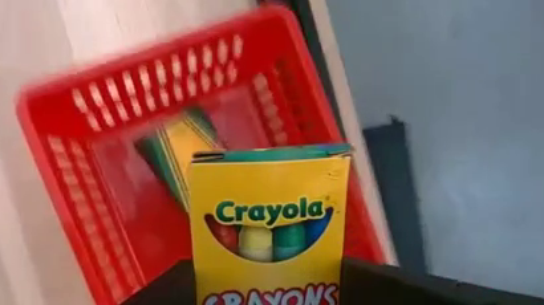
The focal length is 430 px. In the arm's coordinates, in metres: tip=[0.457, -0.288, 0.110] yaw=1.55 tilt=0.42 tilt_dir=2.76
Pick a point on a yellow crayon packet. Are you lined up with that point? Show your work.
Yellow crayon packet: pixel (270, 287)
Spot straight below the gripper: (275, 278)
Offset right in the image ≈ -0.003 m
Offset up in the image ≈ -0.001 m
Image right, in the arm's axes = (cos(yaw), sin(yaw)) = (cos(1.55), sin(1.55)) = (0.021, 1.000)
Image up, in the arm's axes = (-sin(yaw), cos(yaw)) = (-1.000, 0.021)
Move = offset right × image right + offset up × image up = -0.003 × (0.021, 1.000) + (-0.001) × (-1.000, 0.021) = (0.001, -0.003) m
New position = tip + move = (0.457, -0.288) + (0.001, -0.003) = (0.458, -0.291) m
Length of the move = √(0.001² + (-0.003)²) = 0.003 m
Lined up (within 0.02 m)? 0.003 < 0.02, so yes
